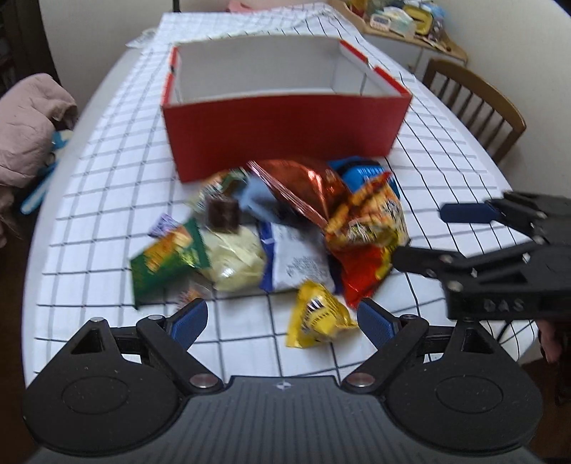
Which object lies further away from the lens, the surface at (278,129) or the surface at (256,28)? the surface at (256,28)
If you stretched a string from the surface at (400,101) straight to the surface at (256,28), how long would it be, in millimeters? 693mm
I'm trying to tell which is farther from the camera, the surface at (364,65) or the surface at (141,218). the surface at (364,65)
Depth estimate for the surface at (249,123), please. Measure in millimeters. 247mm
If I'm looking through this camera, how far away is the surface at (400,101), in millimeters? 260mm
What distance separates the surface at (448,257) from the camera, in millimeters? 130mm
